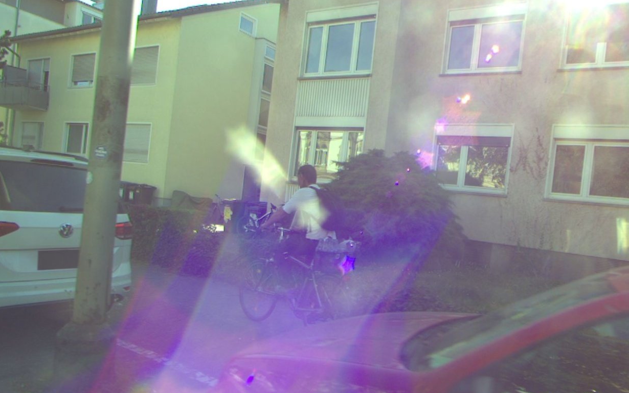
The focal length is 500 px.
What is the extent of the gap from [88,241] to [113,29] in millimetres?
1419

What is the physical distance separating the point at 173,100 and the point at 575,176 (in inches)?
637

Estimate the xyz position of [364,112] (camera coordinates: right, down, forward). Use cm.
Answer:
(144, -229, 1434)

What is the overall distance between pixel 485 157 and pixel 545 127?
6.30 meters

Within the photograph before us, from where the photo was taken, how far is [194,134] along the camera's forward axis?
22061mm

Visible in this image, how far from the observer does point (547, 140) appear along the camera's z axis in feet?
39.7

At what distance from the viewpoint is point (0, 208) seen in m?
4.28

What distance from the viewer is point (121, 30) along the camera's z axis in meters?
3.76

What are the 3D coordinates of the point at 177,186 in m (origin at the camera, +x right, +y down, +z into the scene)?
(-5.57, -0.38, 21.59)

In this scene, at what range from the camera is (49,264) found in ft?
14.8

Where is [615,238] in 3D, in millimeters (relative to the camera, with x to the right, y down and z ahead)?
(6986, 936, 11008)

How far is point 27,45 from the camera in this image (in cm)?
2872

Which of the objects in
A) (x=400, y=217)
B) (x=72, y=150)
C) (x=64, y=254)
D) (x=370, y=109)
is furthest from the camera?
(x=72, y=150)

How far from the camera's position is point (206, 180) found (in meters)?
22.7

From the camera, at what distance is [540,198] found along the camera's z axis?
12090 mm

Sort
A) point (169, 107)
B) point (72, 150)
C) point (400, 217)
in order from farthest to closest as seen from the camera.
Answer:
1. point (72, 150)
2. point (169, 107)
3. point (400, 217)

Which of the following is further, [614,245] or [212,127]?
[212,127]

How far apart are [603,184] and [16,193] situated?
15.4m

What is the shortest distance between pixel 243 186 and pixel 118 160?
817 inches

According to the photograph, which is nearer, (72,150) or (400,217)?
(400,217)

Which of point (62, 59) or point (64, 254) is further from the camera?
point (62, 59)

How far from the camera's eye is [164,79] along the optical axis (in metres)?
21.5

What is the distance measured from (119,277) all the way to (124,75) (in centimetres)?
207
